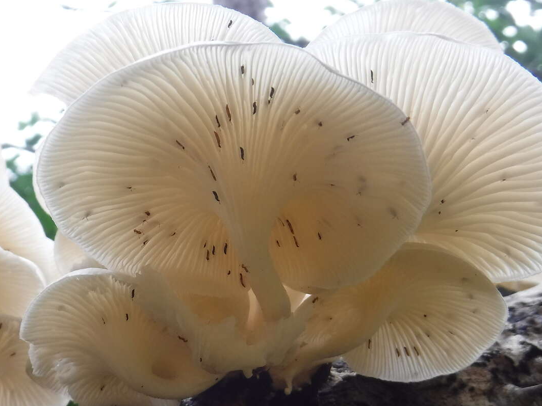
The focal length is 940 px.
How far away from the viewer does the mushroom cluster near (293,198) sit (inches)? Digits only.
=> 8.7
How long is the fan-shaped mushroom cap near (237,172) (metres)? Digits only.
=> 0.087
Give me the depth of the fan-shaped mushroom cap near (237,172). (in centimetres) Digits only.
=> 20.9
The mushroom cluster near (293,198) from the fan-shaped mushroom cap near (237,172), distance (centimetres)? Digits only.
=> 1.8
